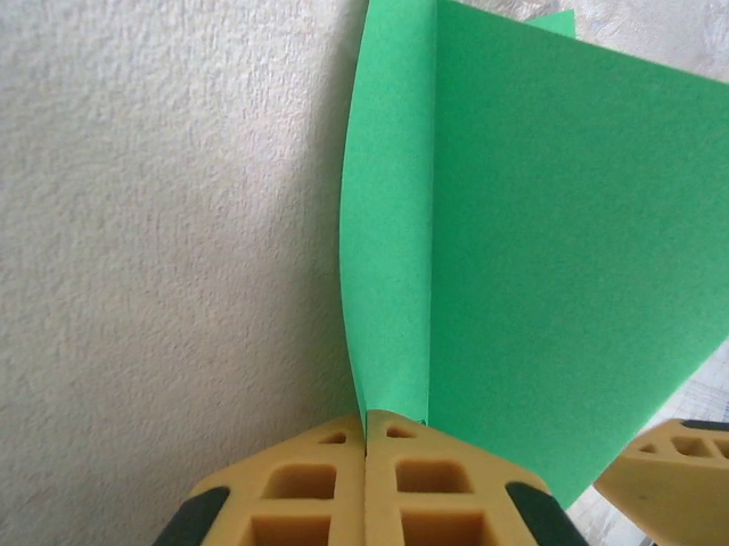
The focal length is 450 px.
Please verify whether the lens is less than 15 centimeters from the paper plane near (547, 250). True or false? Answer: true
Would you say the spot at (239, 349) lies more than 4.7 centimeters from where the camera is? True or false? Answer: true
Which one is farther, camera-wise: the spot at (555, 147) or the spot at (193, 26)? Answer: the spot at (555, 147)
